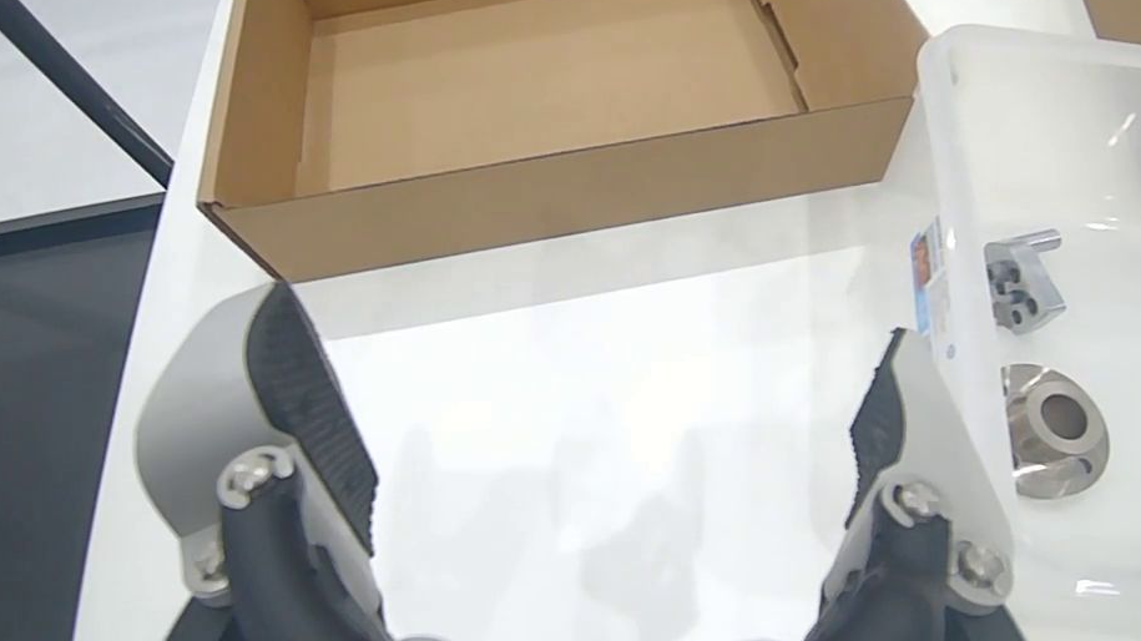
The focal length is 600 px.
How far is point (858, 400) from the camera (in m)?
0.256
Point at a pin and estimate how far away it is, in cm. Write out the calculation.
Position in the image: (1023, 281)
Edge pixels: (1019, 239), (1033, 331)
Size in the image = √((1033 − 1019)² + (331 − 239)²) = 93 px
True size ≈ 4.2 cm
Depth = focal length × true size ÷ size in the image = 600 × 4.2 ÷ 93 = 27.1 cm
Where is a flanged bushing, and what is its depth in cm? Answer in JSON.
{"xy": [1058, 427], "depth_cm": 23.8}
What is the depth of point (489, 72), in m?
0.356
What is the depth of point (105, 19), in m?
1.179
